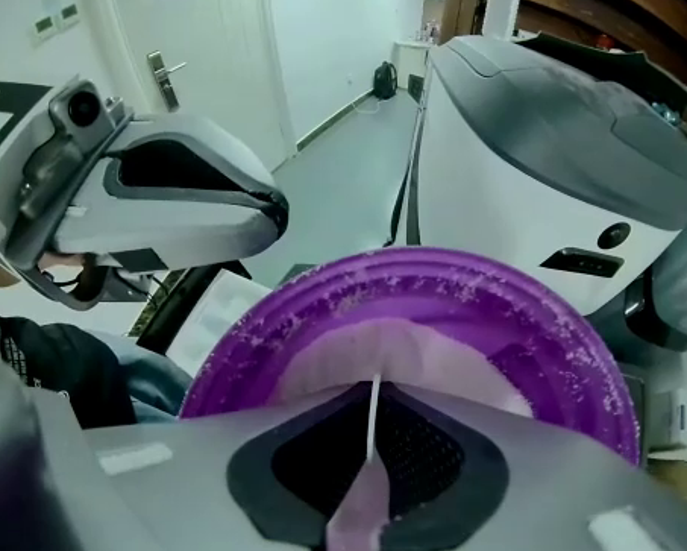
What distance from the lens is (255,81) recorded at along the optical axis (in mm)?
1440

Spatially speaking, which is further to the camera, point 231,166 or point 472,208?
point 472,208

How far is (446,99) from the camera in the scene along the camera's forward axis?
245 mm

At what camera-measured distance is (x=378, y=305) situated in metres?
0.119

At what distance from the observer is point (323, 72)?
1.945 metres

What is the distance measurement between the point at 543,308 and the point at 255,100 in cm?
217.1

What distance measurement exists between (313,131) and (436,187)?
2410mm

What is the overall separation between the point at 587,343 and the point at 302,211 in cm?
174.8

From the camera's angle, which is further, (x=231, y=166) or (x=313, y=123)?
(x=313, y=123)

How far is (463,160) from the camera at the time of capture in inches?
9.87

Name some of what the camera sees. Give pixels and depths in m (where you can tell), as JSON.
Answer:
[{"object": "scoop", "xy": [354, 515]}, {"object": "tub", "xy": [542, 330], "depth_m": 0.077}]

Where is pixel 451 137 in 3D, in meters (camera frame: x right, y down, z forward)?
(0.141, -0.189, 0.260)

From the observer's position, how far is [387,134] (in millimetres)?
2256

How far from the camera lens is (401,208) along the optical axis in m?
0.603

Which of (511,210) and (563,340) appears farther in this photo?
(511,210)

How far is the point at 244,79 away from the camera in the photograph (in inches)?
53.64

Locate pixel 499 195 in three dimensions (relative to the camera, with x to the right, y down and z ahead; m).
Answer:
(0.187, -0.099, 0.230)

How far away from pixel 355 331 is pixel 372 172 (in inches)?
78.41
